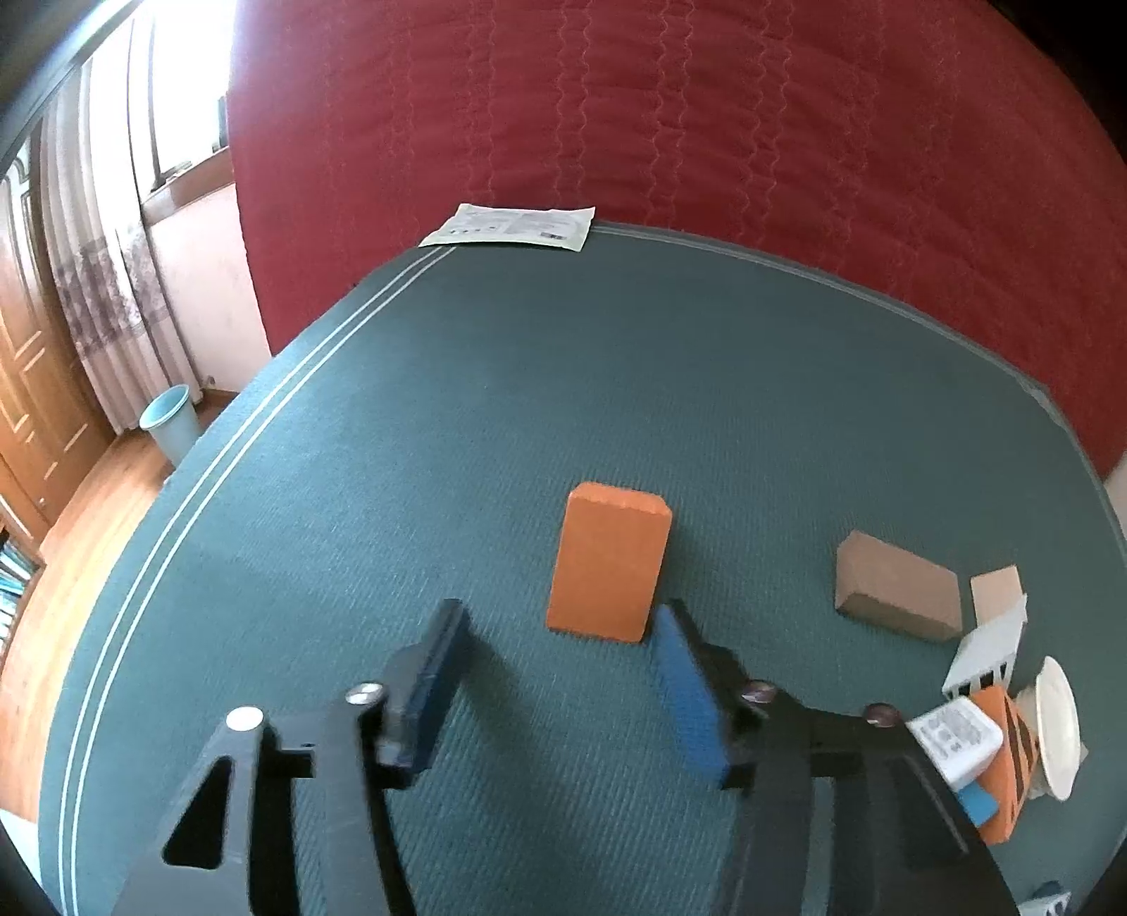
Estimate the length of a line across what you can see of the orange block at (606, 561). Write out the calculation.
True size ≈ 2.8 cm
Opposite edges: (558, 552), (658, 572)
Size in the image = √((658 − 558)² + (572 − 552)²) = 102 px
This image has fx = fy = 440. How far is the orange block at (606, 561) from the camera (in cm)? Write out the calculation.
Depth = focal length × true size / size in the image = 440 × 2.8 / 102 = 12.1 cm
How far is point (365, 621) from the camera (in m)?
0.126
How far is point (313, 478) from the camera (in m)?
0.164
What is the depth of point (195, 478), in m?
0.161
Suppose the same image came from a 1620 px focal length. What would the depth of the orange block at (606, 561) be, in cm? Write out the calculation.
Depth = focal length × true size / size in the image = 1620 × 2.8 / 102 = 44.5 cm
